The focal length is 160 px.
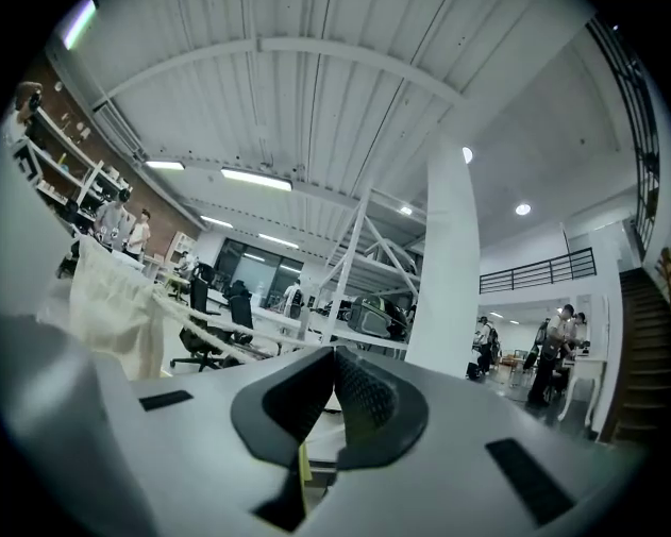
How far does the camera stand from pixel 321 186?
2436 mm

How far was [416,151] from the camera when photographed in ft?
4.683

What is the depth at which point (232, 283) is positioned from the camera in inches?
192.27

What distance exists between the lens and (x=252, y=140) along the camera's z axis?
1.751 meters

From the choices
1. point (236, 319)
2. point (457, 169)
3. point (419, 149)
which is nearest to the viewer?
point (457, 169)

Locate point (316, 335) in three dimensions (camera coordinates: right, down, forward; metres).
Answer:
(-0.309, 1.081, 2.465)

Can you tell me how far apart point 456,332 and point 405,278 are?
0.392 meters

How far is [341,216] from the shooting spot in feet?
10.283

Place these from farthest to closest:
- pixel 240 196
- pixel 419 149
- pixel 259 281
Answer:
1. pixel 259 281
2. pixel 240 196
3. pixel 419 149

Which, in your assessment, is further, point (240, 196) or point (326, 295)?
point (326, 295)

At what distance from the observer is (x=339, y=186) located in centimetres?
233.6

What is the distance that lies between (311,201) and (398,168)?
5.607 feet

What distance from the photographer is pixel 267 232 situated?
4.235 meters

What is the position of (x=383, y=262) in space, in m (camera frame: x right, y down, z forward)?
(0.309, -0.041, 1.010)

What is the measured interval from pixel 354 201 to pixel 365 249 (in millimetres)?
1149

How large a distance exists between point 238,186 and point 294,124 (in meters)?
2.124

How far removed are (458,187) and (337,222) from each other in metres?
2.746

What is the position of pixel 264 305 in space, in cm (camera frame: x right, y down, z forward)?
(-230.5, 120.5, 487.7)

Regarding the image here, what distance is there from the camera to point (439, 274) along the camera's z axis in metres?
0.720

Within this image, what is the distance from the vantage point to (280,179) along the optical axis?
1.972 metres

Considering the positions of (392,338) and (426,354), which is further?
(392,338)

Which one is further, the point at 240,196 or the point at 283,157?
the point at 240,196

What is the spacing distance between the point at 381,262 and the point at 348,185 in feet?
5.750
